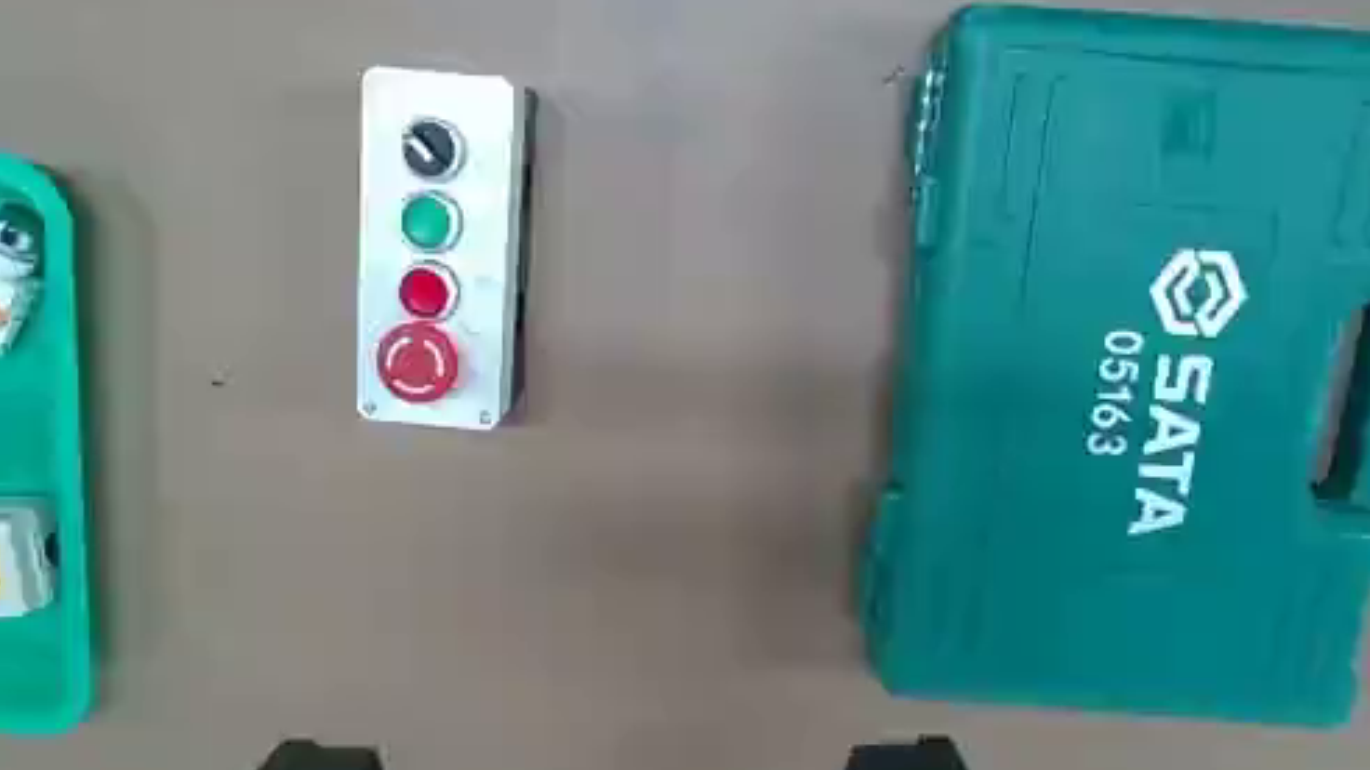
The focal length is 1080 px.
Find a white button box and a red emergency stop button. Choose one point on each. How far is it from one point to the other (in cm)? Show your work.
White button box: at (380, 241), depth ≈ 51.5 cm
Red emergency stop button: at (417, 364), depth ≈ 51.9 cm
Difference across the image ≈ 6.1 cm
Depth difference = 51.9 − 51.5 = 0.4 cm
Straight-line distance = √(difference across the image² + depth difference²) = √(6.1² + 0.4²) = 6.1 cm
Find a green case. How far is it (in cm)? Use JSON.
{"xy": [1100, 648], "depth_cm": 55.1}
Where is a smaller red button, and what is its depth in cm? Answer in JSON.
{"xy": [428, 294], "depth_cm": 51.4}
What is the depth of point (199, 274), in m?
0.593
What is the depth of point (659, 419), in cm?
60.4
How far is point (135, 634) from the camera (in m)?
0.648
